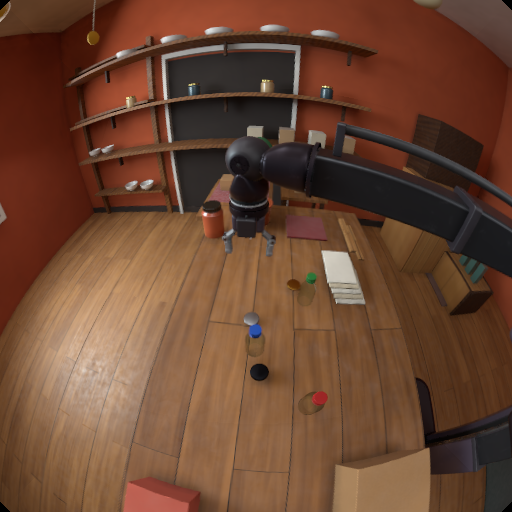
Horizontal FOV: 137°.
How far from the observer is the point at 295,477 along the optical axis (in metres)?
0.317

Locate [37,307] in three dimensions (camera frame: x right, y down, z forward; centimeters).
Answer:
(-239.8, 56.5, 141.5)

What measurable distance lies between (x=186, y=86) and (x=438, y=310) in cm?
344.7

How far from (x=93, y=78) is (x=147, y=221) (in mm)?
2132

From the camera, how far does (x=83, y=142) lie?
201.7 centimetres

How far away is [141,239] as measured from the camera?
2279mm

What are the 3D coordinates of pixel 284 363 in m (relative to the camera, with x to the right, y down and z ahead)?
(0.084, 0.316, 0.571)

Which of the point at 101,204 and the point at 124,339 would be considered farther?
the point at 101,204

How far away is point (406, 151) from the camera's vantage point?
201 mm

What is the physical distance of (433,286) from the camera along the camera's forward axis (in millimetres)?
1764

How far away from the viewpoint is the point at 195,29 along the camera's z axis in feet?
3.933

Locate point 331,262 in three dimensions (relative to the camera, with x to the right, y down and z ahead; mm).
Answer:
(308, 26, 835)

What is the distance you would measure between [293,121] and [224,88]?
783 mm

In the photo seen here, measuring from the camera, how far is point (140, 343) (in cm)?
135.6

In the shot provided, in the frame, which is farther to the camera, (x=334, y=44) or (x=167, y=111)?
(x=167, y=111)

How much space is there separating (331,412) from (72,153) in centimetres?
382.2

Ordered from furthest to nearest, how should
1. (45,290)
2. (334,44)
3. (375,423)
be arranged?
(45,290), (334,44), (375,423)

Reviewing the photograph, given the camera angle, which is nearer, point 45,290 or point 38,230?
point 45,290

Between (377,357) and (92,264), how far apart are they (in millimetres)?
2658

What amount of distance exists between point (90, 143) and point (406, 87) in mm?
3907

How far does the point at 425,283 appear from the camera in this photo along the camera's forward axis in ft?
5.983

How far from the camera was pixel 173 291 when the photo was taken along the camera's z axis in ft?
5.724

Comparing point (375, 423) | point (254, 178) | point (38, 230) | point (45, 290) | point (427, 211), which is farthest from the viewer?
point (38, 230)
